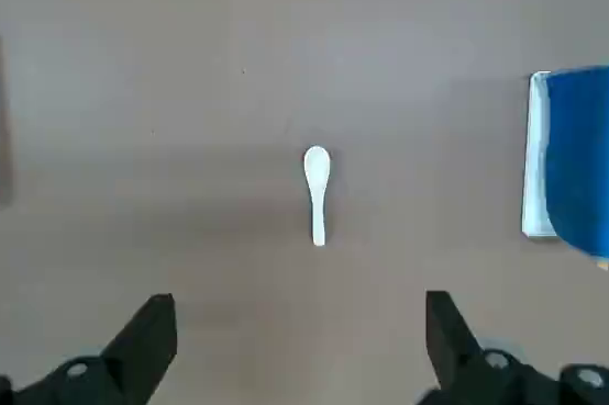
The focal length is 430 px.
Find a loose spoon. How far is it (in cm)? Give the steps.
Position in the image: (317, 192)
Edge pixels: (317, 146), (317, 245)
Size in pixels = 245 − 146 = 99 px
Physical size ≈ 14.5 cm
Distance = focal length × physical size ÷ size in pixels = 430 × 14.5 ÷ 99 = 63.0 cm
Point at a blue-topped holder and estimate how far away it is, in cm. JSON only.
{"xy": [590, 160], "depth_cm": 52.0}
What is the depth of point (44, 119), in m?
0.601
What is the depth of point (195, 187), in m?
0.614
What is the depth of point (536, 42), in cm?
59.8
